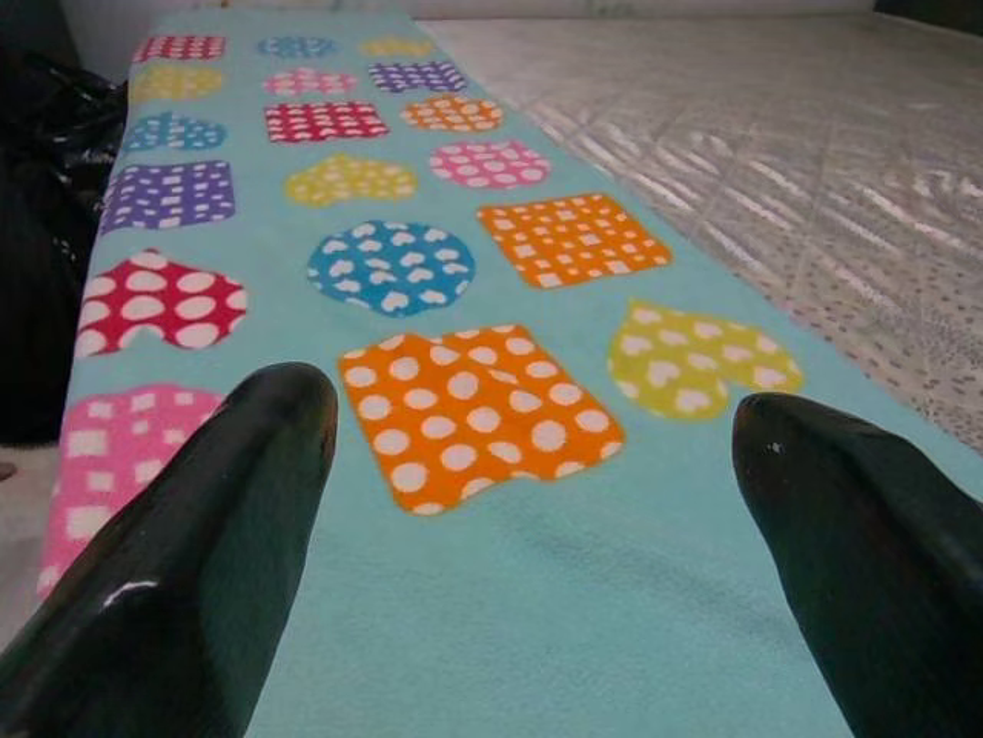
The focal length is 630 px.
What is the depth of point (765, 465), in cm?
9.3
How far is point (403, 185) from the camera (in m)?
0.61
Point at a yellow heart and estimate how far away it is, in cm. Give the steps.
Position in the image: (670, 357)
Opposite edges: (609, 349), (794, 390)
Apparent size = √((794 − 609)² + (390 − 349)²) = 189 px
Physical size ≈ 11.9 cm
Distance from the camera = focal length × physical size / apparent size = 630 × 11.9 / 189 = 39.7 cm
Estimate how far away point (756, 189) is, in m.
0.67
